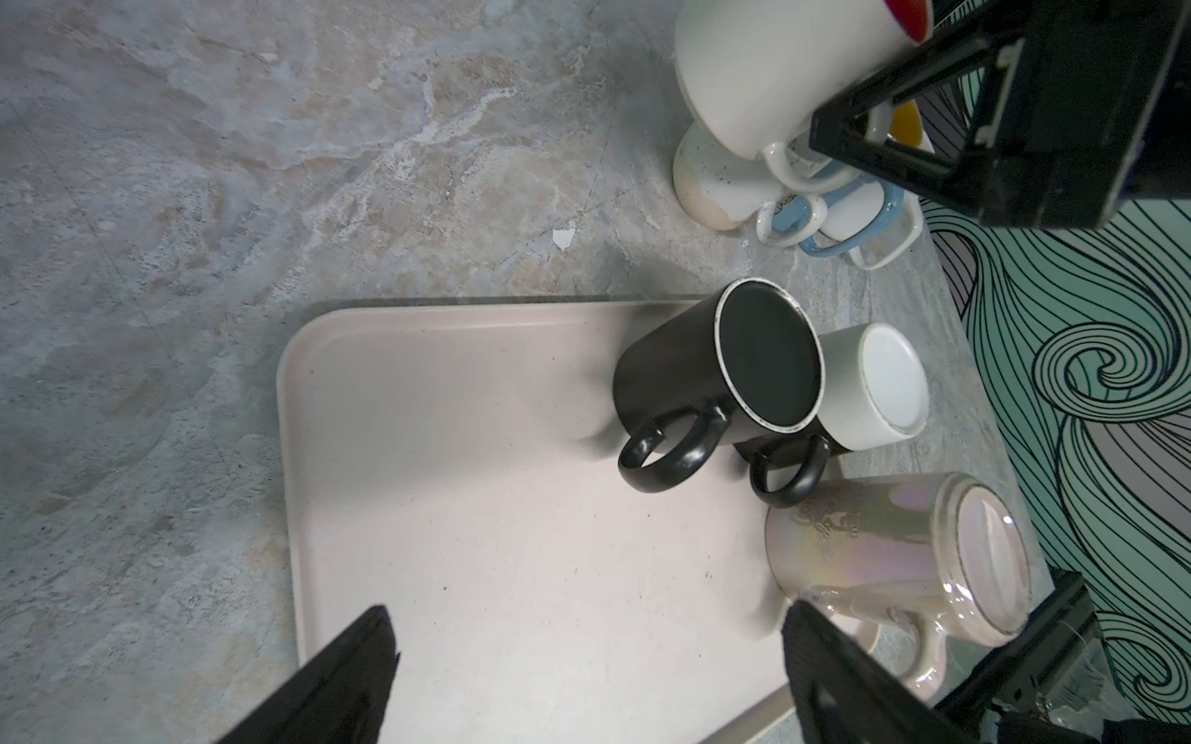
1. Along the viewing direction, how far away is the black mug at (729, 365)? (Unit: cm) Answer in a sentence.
That's 20.3 cm.
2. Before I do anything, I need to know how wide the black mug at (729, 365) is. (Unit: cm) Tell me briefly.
Around 7.1 cm, I'd say.
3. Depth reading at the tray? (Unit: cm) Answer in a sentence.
I'd estimate 24.1 cm.
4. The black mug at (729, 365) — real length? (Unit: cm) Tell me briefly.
Best guess, 12.2 cm.
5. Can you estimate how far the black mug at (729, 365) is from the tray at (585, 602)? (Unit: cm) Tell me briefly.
Approximately 14.9 cm.
